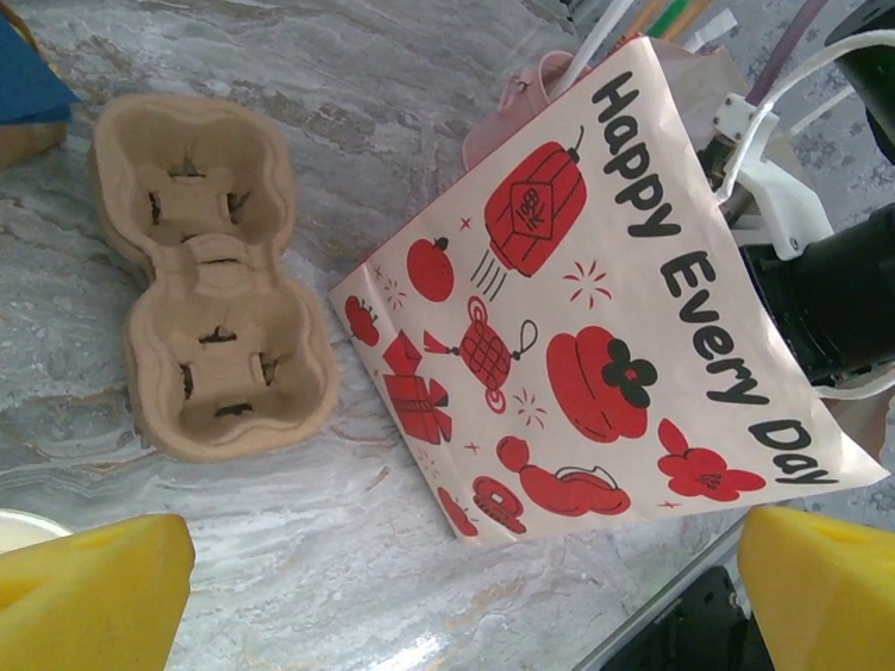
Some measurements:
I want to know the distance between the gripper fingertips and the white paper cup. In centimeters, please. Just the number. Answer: 15.4
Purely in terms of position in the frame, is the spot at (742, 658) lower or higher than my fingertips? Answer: lower
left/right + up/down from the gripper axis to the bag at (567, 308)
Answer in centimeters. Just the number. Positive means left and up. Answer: -4.8, -2.5
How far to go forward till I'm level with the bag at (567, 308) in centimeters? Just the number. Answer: 16.5
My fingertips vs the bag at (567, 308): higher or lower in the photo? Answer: lower
